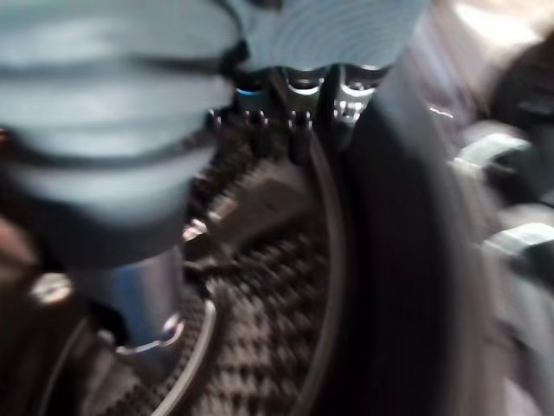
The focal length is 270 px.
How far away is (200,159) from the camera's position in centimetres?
6.6

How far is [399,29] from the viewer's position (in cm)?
6.0

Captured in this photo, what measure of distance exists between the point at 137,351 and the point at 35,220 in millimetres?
62

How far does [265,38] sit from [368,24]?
22mm

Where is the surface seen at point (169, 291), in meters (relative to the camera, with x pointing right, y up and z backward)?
(-0.030, -0.023, -0.088)

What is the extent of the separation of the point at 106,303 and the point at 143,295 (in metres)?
0.011

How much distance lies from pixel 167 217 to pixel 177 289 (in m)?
0.032

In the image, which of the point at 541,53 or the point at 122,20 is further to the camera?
the point at 541,53

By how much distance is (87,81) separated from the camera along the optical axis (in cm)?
4.4

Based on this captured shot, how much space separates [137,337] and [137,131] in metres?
0.075

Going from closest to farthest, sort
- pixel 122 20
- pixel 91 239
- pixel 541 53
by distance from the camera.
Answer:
pixel 122 20 → pixel 91 239 → pixel 541 53

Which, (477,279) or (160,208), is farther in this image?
(477,279)

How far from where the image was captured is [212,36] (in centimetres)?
4.8

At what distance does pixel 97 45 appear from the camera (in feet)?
0.134

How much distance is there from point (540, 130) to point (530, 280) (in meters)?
0.076

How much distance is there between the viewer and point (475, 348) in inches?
4.64

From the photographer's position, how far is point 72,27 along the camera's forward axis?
38 mm

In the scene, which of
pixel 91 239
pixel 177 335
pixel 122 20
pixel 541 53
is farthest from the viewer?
pixel 541 53

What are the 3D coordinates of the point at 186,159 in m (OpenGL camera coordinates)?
(-0.018, 0.014, -0.063)

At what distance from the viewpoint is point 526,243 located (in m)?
0.128

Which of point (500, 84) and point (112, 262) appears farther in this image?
point (500, 84)

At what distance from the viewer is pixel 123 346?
9.8cm

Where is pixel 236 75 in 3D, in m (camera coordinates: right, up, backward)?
(-0.006, 0.034, -0.065)
